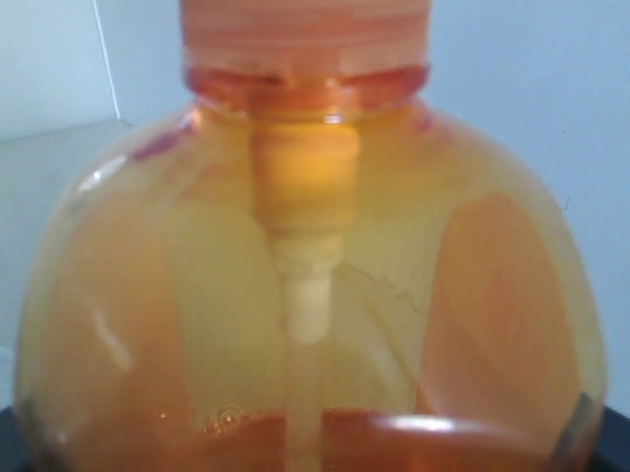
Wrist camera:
- What depth would a depth sensor at the camera report for the surface at (88,24)? Answer in a sentence.
- I'd say 28.1 inches.
- Between the surface at (615,381) and the surface at (41,74), which is nearer the lens? Answer in a sentence.
- I'd say the surface at (615,381).
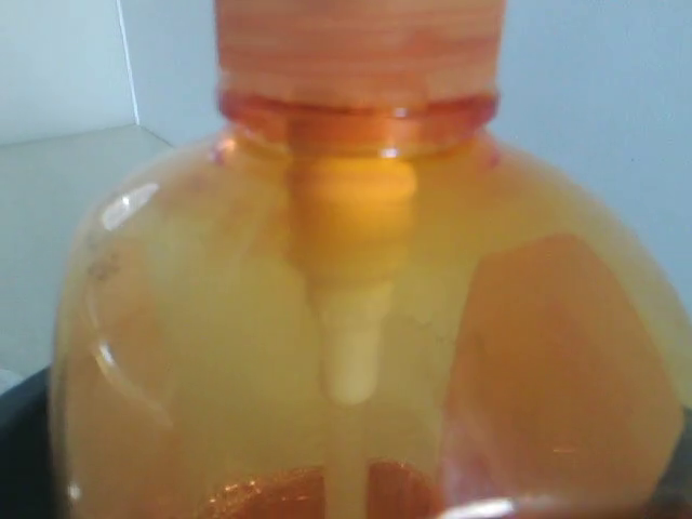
- What depth would a depth sensor at the camera report for the surface at (82,174)? Answer in a sentence.
- I'd say 23.9 inches.
- Between the surface at (580,26) and the surface at (36,496), which is nearer the lens? Answer in a sentence.
- I'd say the surface at (36,496).
